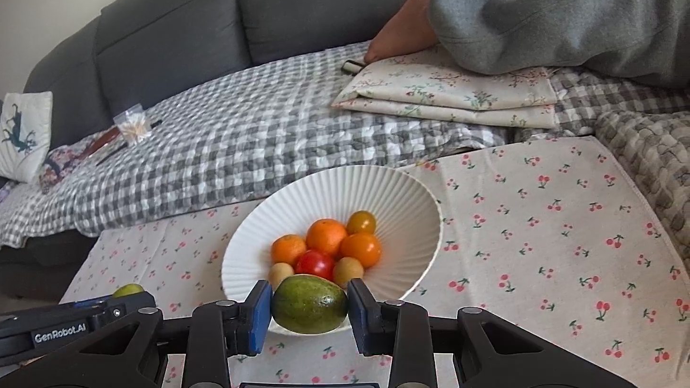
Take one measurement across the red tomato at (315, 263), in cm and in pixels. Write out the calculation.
True size: about 3.6 cm
Edge pixels: (296, 259), (334, 267)
Size in the image = sqrt((334 - 296)^2 + (267 - 259)^2) = 39 px
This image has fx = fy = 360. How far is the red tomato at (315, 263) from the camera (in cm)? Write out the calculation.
Distance = focal length * true size / size in the image = 360 * 3.6 / 39 = 33.2 cm
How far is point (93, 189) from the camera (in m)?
0.61
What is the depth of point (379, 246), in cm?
31.3
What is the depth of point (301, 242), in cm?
34.1
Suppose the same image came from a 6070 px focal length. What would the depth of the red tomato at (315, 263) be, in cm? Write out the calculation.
Distance = focal length * true size / size in the image = 6070 * 3.6 / 39 = 560.3 cm
